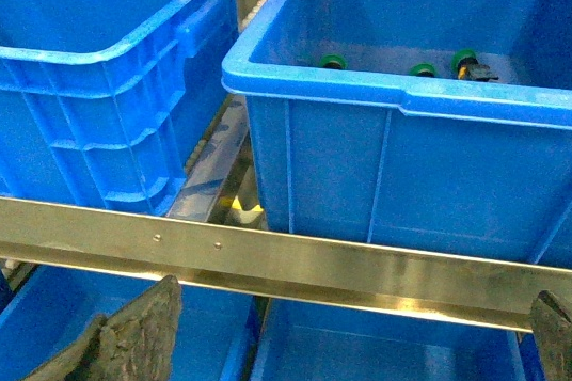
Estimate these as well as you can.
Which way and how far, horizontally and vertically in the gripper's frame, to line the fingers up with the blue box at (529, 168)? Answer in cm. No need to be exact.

Move the gripper 14 cm right and 6 cm down.

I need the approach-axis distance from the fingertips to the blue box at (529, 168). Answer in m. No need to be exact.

Approx. 0.18 m.

